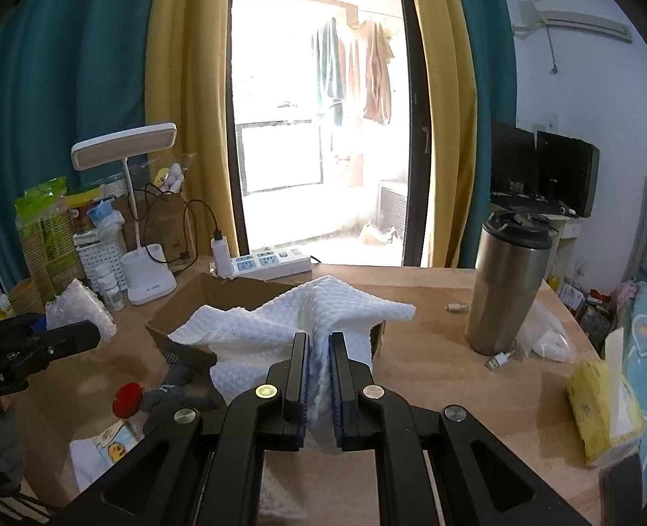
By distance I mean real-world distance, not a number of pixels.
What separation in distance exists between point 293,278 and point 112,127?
0.642 metres

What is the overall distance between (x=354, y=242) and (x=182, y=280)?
202.5 centimetres

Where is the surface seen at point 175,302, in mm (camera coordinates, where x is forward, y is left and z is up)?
(313, 197, -51)

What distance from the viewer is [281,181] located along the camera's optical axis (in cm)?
209.2

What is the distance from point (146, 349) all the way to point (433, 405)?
376 mm

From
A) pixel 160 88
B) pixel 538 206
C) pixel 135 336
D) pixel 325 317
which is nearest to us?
pixel 325 317

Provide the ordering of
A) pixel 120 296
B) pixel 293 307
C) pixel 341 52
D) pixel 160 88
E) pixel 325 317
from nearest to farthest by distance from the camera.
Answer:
pixel 325 317 → pixel 293 307 → pixel 120 296 → pixel 160 88 → pixel 341 52

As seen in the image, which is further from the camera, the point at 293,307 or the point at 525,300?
the point at 525,300

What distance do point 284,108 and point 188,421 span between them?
191.4 centimetres

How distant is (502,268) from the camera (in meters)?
0.230

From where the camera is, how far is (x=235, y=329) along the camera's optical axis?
148 mm

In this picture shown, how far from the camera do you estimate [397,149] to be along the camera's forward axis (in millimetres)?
1711

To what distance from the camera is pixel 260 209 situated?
85.08 inches

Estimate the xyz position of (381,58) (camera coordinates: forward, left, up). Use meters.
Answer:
(1.250, -0.360, 1.256)

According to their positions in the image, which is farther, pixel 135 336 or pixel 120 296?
pixel 120 296

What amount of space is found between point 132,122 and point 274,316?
726 millimetres

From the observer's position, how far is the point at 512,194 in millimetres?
1185

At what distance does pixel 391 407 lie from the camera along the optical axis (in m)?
0.070

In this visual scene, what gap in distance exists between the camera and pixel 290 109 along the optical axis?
1601mm

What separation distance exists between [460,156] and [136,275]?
1.036 meters

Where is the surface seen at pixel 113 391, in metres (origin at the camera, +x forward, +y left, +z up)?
(0.230, 0.267, -0.162)

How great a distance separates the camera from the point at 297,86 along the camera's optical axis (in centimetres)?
149.9

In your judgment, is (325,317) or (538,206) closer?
(325,317)
